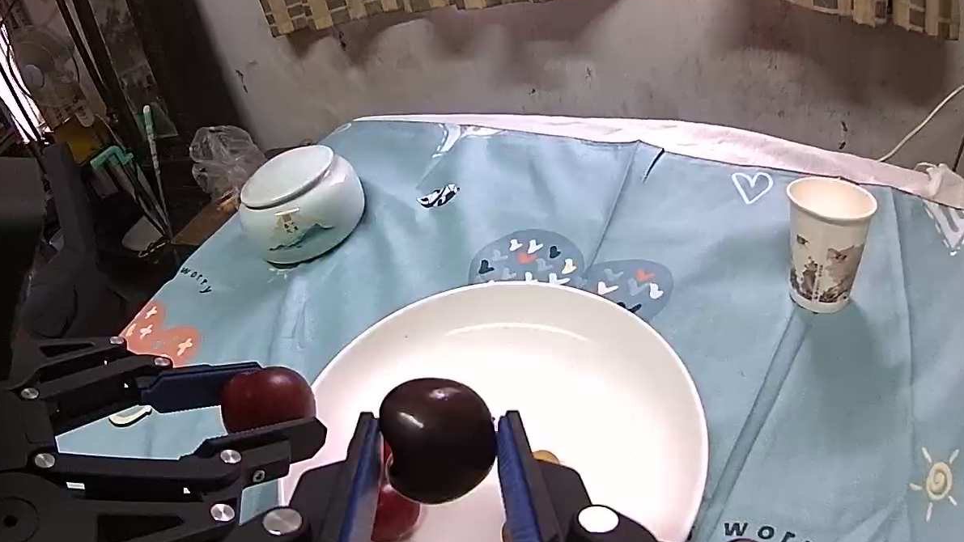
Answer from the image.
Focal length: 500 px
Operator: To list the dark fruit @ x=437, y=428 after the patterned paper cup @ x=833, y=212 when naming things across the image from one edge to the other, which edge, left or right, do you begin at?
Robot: right
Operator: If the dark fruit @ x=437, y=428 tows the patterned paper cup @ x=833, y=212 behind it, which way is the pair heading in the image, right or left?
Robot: left
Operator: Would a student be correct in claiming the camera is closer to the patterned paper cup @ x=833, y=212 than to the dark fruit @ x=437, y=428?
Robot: no
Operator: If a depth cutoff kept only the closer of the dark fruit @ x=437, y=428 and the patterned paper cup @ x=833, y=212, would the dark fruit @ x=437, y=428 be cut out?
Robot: no
